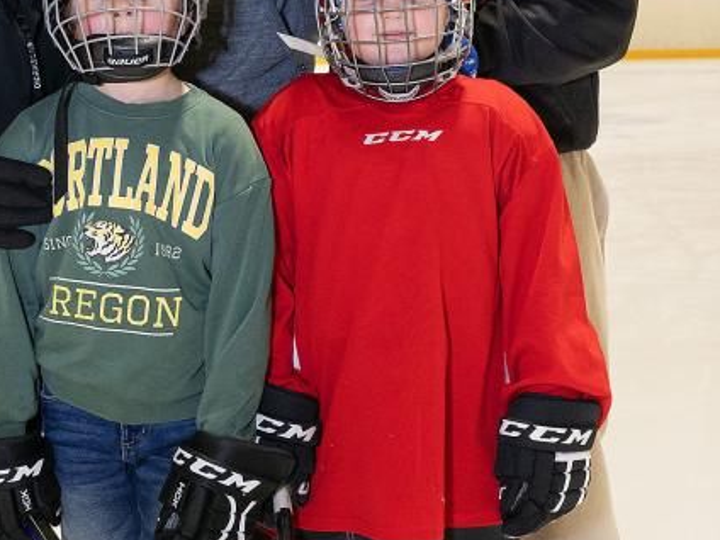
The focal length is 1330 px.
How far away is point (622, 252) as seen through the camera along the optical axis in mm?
4666

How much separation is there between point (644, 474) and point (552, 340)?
1322mm

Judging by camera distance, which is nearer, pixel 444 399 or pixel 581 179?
pixel 444 399

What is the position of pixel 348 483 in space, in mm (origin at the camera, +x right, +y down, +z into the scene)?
(-13, 244, 1531)

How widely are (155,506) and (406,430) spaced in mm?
297

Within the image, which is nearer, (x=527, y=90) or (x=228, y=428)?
(x=228, y=428)

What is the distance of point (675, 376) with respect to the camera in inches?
131

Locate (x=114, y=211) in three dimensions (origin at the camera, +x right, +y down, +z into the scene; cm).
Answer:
(-27, -6, 142)

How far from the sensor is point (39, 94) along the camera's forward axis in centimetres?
161

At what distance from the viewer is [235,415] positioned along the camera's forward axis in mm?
1423

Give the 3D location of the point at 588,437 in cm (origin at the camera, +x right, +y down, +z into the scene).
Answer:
(25, 18, 147)

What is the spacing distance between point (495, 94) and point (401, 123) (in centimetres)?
12

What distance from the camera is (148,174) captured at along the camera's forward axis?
1418 mm

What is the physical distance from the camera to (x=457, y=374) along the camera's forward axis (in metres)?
1.54

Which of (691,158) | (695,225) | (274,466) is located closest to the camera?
(274,466)

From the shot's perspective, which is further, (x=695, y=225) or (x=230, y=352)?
(x=695, y=225)

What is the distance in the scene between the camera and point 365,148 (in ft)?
4.89

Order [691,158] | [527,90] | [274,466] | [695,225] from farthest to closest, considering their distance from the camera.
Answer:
[691,158], [695,225], [527,90], [274,466]

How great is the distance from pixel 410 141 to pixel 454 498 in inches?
16.4

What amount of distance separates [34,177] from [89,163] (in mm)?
69

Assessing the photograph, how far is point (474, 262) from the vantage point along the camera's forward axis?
1511 mm

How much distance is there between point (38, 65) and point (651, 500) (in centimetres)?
153

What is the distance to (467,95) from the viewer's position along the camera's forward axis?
4.96 feet
